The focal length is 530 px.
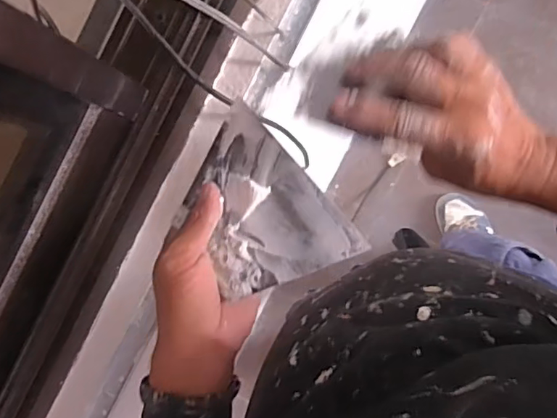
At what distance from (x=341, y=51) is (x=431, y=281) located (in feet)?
0.569

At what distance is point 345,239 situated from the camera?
1.179 feet

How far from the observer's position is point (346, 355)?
0.331m

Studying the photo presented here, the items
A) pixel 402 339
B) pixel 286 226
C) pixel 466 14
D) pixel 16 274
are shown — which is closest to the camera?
pixel 402 339

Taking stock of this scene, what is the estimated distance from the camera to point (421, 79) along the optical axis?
0.325m

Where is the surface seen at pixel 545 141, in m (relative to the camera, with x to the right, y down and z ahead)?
(0.185, -0.046, 0.366)

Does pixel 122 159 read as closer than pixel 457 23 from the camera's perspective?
Yes

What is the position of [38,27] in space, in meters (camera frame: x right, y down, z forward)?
(-0.151, -0.114, 0.332)

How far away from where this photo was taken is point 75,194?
0.480m

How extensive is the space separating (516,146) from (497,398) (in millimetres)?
179

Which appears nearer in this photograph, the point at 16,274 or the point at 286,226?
the point at 286,226

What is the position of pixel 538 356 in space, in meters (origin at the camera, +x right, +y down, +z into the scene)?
(0.125, 0.071, 0.254)

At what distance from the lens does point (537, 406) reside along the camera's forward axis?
0.224m

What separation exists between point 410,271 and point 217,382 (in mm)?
162

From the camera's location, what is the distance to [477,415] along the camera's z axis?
0.765 ft

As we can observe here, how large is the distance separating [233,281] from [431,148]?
16.3 cm

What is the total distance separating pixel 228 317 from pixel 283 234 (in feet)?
0.236

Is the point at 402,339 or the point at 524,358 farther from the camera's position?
the point at 402,339

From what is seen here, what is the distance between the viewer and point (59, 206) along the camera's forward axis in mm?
475

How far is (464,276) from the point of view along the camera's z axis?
38.5cm

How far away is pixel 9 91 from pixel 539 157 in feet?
1.163

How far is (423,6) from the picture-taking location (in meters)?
1.431

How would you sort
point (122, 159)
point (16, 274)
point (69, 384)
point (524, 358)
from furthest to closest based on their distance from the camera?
point (69, 384) > point (122, 159) > point (16, 274) > point (524, 358)
